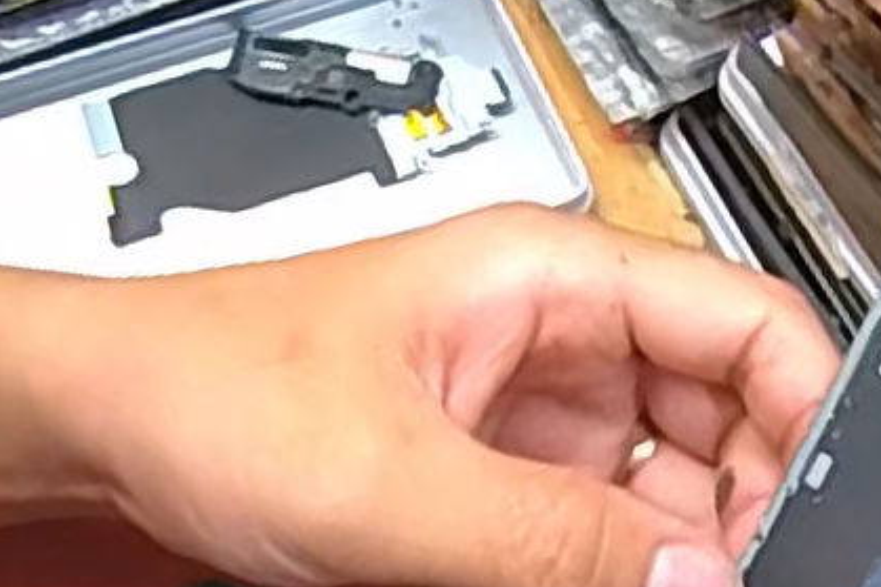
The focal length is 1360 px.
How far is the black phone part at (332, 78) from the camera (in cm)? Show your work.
Opposite edges: (227, 62), (440, 94)
Actual span ≈ 6.4 cm
Span in the image = √((440 - 227)² + (94 - 62)²) = 215 px
Distance from the camera = focal length · actual span / span in the image = 1360 · 6.4 / 215 = 40.5 cm
